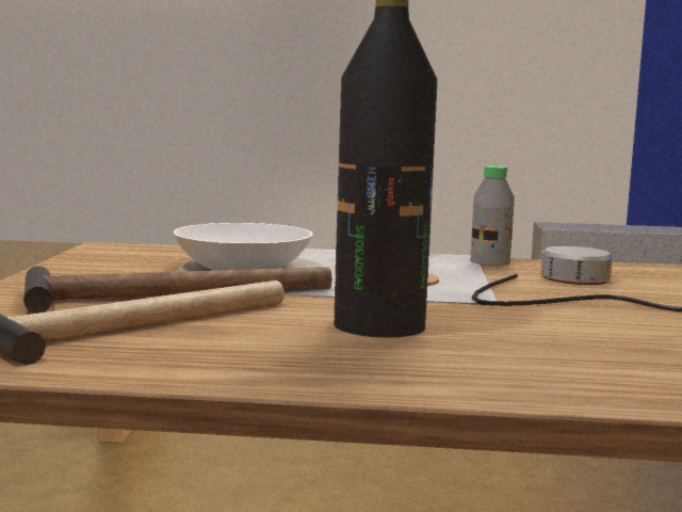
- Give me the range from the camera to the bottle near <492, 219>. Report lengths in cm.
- 116.7cm
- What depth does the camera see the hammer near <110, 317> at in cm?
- 77.4cm
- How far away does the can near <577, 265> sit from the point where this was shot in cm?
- 106.6cm
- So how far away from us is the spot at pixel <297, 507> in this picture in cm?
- 209.2cm
